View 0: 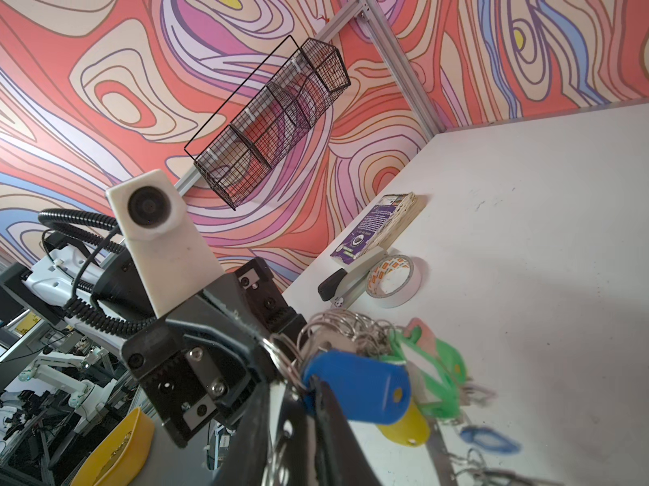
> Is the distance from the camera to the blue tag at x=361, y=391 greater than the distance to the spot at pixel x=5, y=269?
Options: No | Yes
No
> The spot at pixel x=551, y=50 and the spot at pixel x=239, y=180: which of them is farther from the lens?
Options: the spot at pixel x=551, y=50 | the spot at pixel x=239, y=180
the spot at pixel x=239, y=180
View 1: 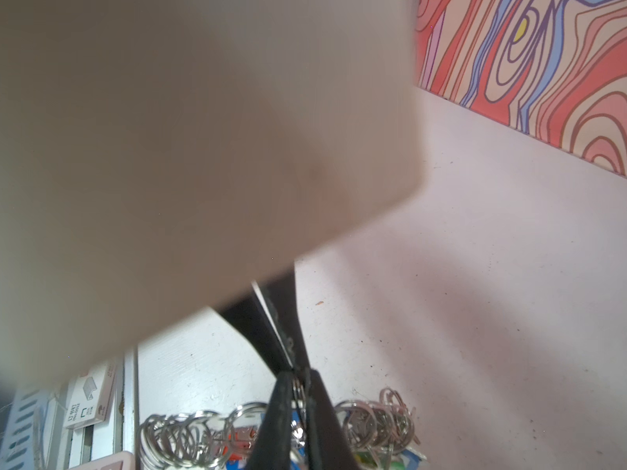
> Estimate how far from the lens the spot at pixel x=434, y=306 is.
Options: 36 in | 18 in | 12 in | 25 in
12 in
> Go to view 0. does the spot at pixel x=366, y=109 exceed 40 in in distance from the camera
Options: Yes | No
No
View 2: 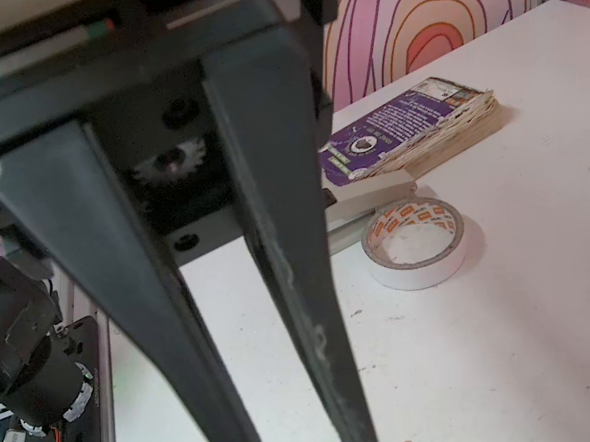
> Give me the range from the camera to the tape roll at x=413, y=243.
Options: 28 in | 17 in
17 in
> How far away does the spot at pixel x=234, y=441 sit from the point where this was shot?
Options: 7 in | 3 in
3 in
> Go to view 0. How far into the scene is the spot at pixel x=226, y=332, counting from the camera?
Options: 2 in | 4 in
4 in
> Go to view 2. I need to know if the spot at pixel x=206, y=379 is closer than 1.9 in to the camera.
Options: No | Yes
No
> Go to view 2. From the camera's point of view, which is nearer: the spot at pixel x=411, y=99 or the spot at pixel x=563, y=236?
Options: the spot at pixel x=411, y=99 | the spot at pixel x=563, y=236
the spot at pixel x=563, y=236
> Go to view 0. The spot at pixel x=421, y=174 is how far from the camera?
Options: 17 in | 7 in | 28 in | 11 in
28 in
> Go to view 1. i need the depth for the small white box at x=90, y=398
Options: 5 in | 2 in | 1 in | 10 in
10 in
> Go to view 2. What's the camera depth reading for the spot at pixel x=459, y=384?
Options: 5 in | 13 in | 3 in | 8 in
13 in
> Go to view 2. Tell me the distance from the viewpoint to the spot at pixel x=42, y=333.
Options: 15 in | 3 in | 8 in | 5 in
15 in
